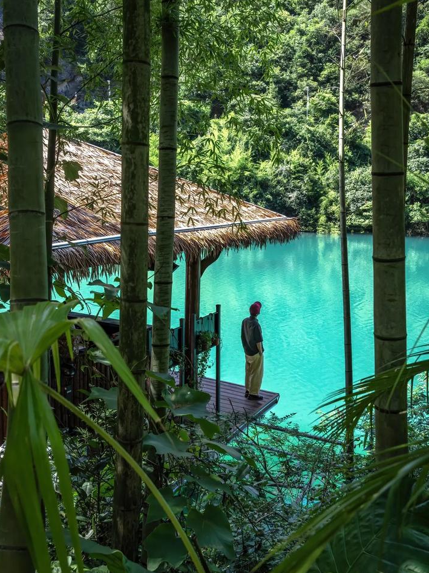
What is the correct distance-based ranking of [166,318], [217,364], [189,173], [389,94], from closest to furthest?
[389,94] → [166,318] → [189,173] → [217,364]

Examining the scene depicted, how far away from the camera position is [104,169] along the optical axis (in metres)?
5.10

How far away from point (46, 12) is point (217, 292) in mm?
9679

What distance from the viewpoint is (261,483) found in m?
1.89

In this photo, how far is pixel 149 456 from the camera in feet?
5.18

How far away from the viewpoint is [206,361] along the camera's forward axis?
213 inches

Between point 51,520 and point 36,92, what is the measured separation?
71cm

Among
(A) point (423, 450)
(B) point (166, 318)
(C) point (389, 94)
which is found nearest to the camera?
(A) point (423, 450)

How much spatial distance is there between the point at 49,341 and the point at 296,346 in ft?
32.4

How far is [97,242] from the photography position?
152 inches

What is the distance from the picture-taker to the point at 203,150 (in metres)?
2.29

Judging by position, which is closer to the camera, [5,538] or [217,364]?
[5,538]

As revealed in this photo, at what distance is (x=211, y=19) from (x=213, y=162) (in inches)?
36.3

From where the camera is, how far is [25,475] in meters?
0.43

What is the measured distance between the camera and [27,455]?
439mm

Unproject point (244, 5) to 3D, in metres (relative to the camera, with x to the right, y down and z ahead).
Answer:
(0.14, -1.37, 2.72)

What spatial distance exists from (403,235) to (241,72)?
5.71ft

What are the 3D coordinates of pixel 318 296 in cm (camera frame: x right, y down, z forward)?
(255, 25, 1354)

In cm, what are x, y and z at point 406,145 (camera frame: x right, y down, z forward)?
(54, -40, 157)

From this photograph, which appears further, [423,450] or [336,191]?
[336,191]

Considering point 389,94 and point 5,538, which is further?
point 389,94

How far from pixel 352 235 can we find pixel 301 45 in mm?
6643

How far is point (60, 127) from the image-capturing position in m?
1.38
